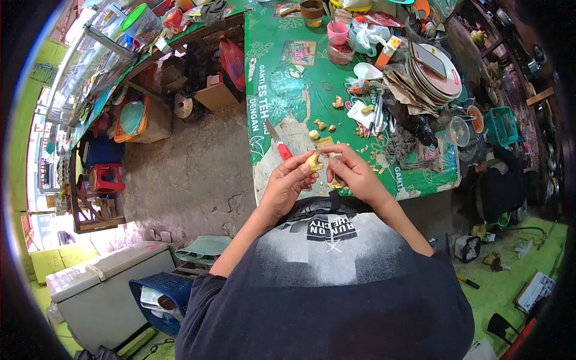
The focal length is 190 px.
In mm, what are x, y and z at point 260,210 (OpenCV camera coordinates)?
(-62, 69, 359)

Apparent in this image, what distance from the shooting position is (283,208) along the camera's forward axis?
1.231 feet

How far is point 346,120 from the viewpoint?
0.518 metres

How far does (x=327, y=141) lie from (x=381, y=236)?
355 millimetres

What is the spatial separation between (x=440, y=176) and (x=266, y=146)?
58.4cm

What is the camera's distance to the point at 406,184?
1.611 feet

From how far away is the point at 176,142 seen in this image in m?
1.454

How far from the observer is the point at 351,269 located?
20.7 centimetres

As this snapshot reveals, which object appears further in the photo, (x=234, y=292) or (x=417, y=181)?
(x=417, y=181)

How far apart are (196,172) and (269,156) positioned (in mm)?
1177

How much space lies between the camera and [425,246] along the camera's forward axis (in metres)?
0.308

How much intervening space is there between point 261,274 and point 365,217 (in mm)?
188

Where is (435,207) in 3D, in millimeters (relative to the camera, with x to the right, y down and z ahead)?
(1178, 264, 1163)

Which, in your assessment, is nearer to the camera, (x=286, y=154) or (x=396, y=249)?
(x=396, y=249)

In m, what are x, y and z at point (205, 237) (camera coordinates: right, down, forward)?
(-0.750, 0.535, 1.409)

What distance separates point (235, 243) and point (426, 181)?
580mm

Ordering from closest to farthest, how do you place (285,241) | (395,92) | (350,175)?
1. (285,241)
2. (350,175)
3. (395,92)

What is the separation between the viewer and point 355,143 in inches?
20.32

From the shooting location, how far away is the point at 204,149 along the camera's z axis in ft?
4.711

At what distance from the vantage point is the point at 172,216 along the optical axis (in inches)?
57.17

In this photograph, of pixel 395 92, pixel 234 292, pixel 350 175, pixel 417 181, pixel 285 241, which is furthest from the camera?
pixel 417 181

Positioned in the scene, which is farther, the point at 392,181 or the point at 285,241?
the point at 392,181

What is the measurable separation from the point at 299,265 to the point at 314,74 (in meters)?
0.547
